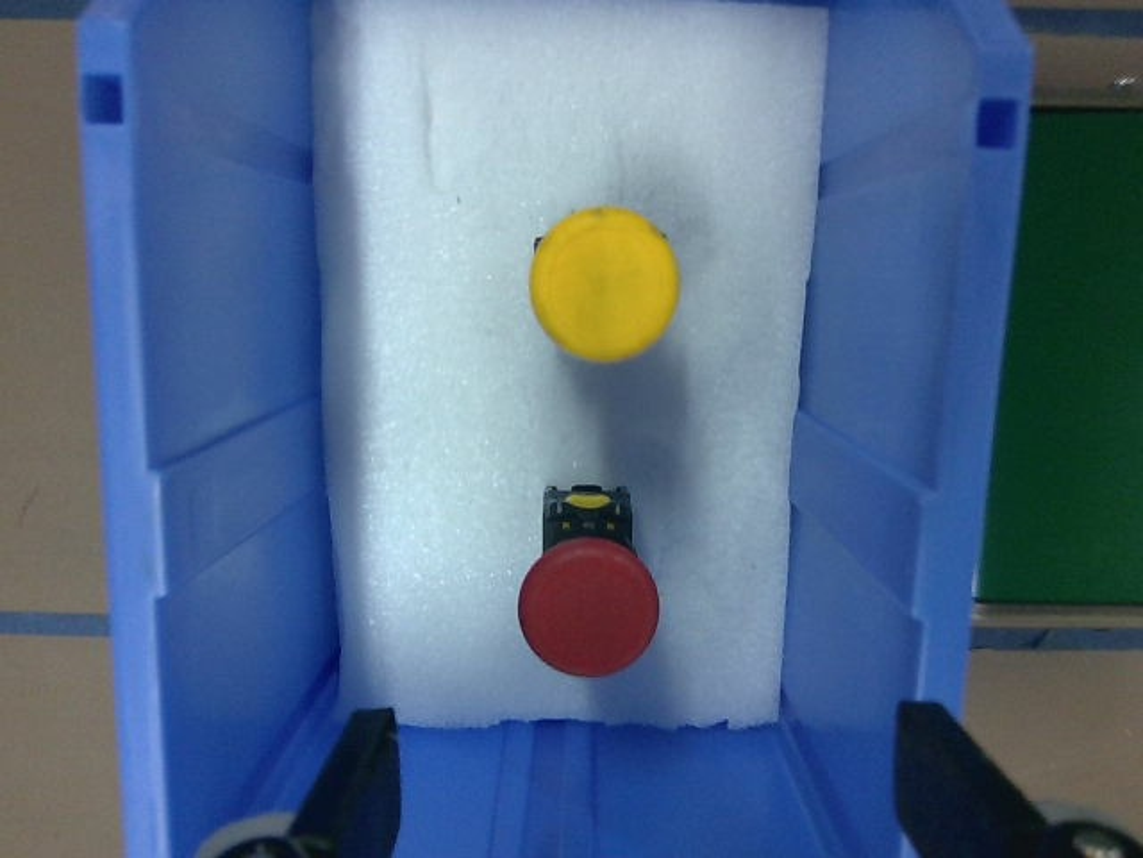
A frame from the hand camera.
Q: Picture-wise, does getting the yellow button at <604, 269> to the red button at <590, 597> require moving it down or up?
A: down
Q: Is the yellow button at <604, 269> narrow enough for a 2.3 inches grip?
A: yep
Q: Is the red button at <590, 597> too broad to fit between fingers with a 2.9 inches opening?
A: nope
